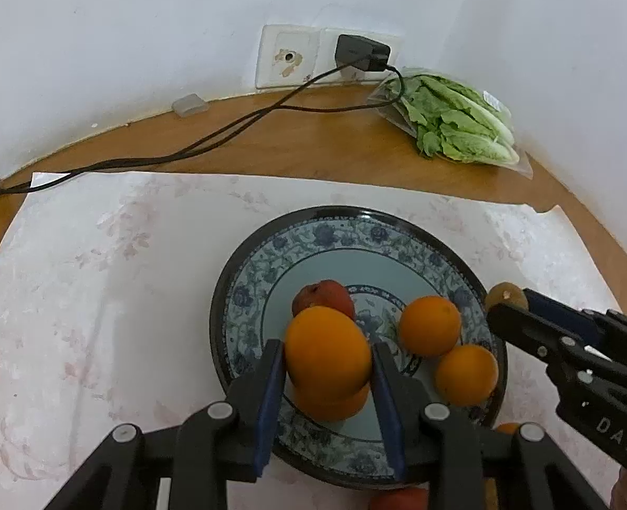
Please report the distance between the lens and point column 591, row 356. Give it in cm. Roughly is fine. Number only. 9
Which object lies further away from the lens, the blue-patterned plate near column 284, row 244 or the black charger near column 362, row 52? black charger
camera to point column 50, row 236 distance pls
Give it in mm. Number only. 177
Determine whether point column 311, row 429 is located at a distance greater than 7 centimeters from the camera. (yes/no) yes
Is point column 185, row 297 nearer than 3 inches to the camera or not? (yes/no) no
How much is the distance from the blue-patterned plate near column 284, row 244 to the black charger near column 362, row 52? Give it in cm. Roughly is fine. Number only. 32
